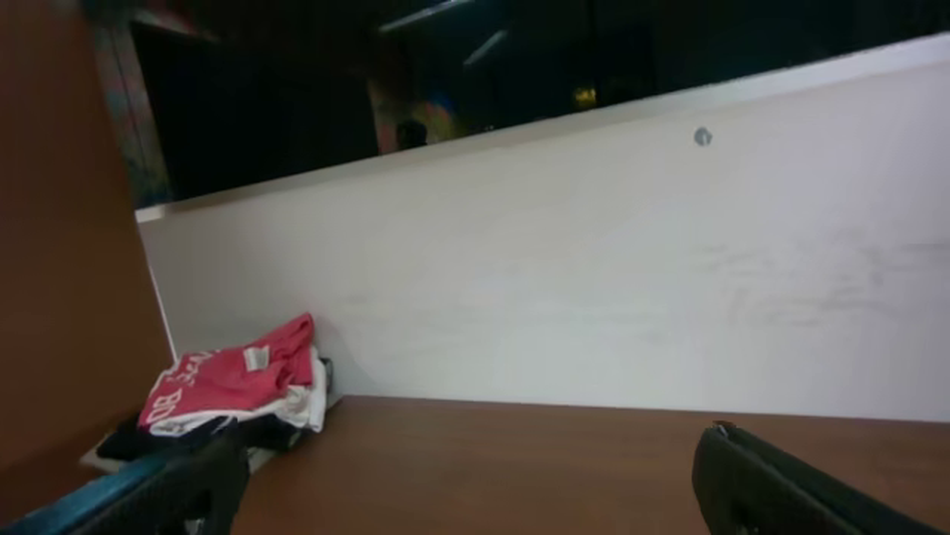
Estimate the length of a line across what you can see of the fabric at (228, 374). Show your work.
True span ≈ 24.3 cm
Opposite edges: (157, 380), (319, 368)
Span in pixels = sqrt((319 - 157)^2 + (380 - 368)^2) = 162 px
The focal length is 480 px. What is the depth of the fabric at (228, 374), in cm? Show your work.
Distance = focal length * true span / span in pixels = 480 * 24.3 / 162 = 72.0 cm
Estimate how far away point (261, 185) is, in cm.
83.1
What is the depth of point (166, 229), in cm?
95.4
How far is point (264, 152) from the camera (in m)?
0.937
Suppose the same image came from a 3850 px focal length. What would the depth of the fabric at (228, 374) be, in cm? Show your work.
Distance = focal length * true span / span in pixels = 3850 * 24.3 / 162 = 577.5 cm
